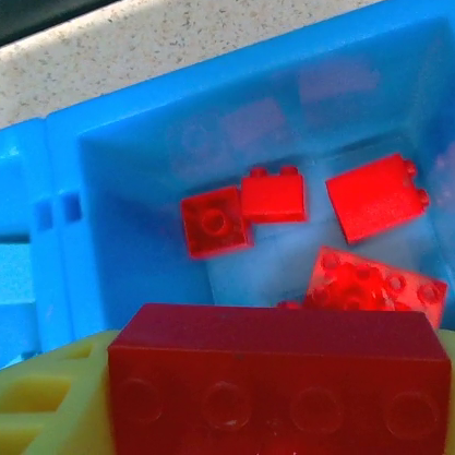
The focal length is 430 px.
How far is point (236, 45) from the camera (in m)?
0.273
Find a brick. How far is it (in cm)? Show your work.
Position in the image: (277, 369)
Edges: (107, 379), (451, 379)
Size in pixels = 451 - 107 = 344 px
Actual size: about 5.9 cm
Depth = focal length * actual size / size in pixels = 430 * 5.9 / 344 = 7.4 cm
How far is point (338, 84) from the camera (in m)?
0.163
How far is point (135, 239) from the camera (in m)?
0.169
